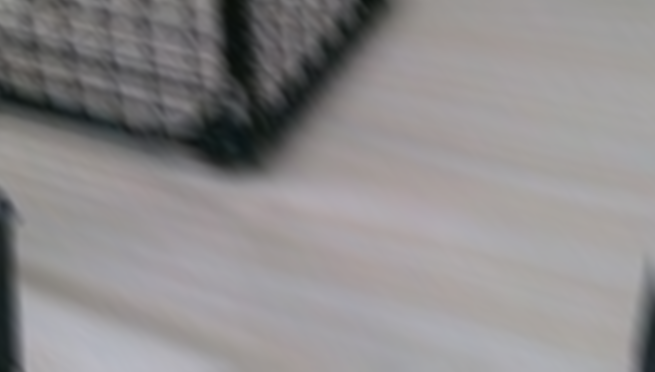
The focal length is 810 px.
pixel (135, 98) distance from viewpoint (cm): 24.6
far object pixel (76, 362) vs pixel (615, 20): pixel (615, 20)
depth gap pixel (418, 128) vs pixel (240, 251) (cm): 3.9
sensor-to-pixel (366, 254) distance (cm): 19.7
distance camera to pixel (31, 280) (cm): 19.0
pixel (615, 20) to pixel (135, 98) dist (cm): 16.2
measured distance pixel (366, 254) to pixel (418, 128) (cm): 5.4
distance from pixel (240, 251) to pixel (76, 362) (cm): 4.8
